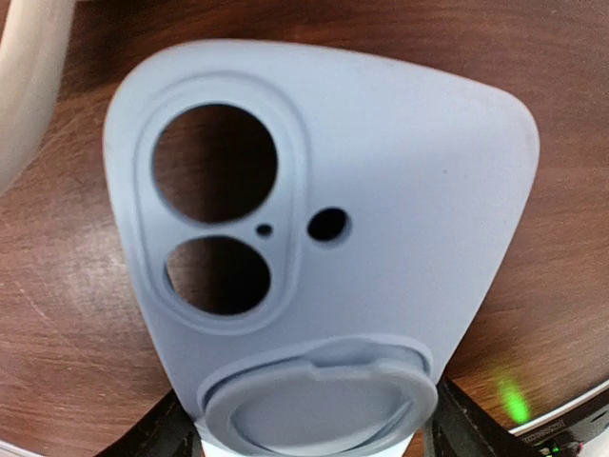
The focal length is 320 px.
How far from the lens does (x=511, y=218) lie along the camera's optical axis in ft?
0.18

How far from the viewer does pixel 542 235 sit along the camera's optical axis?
0.08 metres

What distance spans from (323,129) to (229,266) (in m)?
0.04

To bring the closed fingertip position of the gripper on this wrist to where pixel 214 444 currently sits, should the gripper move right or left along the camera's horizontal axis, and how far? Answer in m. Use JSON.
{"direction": "left", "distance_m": 0.030}

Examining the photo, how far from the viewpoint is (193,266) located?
7.3cm

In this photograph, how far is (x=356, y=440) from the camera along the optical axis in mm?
77

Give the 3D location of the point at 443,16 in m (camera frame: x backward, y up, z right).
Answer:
(-0.053, 0.044, 0.028)

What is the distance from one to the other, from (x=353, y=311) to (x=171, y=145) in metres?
0.05

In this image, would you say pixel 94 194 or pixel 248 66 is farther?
pixel 94 194

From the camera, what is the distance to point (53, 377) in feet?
0.30

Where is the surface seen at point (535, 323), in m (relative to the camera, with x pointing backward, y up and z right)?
(-0.090, -0.034, 0.078)

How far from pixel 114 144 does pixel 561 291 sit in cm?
12.9

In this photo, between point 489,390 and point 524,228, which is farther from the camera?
point 489,390

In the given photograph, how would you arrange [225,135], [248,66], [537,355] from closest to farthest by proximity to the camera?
[248,66]
[225,135]
[537,355]

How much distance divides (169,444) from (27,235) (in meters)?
0.07

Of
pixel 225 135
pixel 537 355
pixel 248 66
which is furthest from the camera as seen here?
pixel 537 355

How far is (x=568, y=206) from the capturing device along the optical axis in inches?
2.85

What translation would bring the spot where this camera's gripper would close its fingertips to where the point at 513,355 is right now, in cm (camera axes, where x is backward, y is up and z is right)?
(-0.3, 0.7, 7.3)

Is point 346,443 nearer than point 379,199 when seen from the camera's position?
No

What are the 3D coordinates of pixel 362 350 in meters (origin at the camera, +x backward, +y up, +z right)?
(-0.062, -0.025, 0.011)

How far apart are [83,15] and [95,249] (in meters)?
0.06

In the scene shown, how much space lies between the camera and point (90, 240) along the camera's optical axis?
0.07 meters

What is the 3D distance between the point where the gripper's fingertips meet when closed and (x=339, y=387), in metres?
0.03

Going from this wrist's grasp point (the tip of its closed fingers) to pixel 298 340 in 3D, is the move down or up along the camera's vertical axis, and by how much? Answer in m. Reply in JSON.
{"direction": "up", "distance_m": 0.033}

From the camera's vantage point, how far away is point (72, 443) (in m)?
0.12

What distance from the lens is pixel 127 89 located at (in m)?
0.04

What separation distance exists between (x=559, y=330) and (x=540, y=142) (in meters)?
0.08
